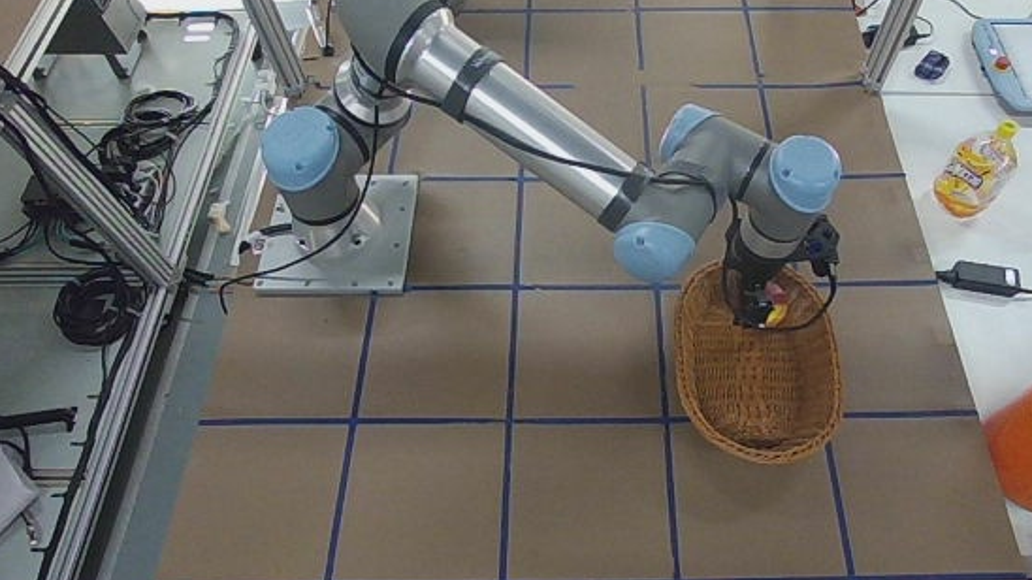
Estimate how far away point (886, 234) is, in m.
1.225
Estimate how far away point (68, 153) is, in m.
1.598
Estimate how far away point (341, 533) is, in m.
0.977
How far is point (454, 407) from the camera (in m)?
1.072
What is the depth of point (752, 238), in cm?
84.4
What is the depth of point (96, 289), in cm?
194.9
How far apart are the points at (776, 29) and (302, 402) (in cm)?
121.6
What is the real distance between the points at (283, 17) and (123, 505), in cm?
132.4
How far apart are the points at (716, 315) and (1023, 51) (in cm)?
102.7
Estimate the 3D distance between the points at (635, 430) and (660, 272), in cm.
39.5
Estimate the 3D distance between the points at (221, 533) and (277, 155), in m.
0.548
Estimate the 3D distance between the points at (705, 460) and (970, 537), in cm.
37.5
